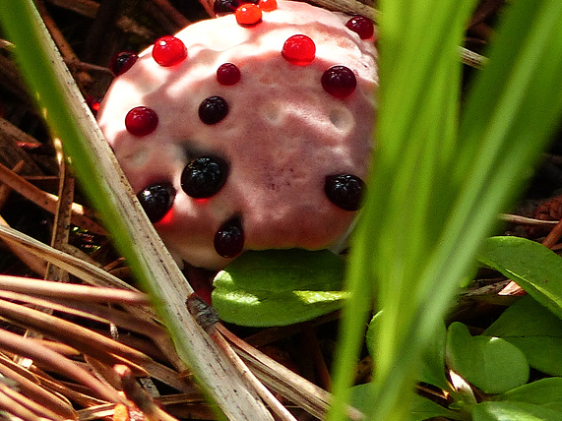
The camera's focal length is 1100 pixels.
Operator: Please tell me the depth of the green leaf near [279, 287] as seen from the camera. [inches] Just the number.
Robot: 4.1
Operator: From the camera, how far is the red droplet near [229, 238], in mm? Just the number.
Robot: 104
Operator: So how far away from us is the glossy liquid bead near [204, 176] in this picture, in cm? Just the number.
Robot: 10.5
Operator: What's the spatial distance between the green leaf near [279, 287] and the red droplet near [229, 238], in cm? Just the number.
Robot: 0.7
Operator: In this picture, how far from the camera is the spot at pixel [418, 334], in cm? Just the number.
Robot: 6.7
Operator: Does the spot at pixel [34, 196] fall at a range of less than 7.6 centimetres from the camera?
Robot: No
